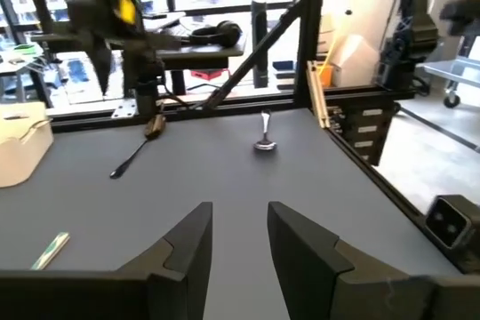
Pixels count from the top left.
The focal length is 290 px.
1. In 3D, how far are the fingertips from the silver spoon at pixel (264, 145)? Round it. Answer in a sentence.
Measured from the fingertips, the silver spoon at pixel (264, 145) is 0.43 m away.
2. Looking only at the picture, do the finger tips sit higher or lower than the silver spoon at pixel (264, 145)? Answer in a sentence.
In the picture, the finger tips appear lower than the silver spoon at pixel (264, 145).
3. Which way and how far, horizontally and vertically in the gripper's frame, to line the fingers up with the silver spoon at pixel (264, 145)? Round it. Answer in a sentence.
In gripper coordinates, pointing the fingers straight at the silver spoon at pixel (264, 145) calls for a shift of 0.08 m right and 0.09 m down.
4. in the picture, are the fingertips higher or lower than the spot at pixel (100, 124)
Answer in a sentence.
In the picture, the fingertips appear lower than the spot at pixel (100, 124).
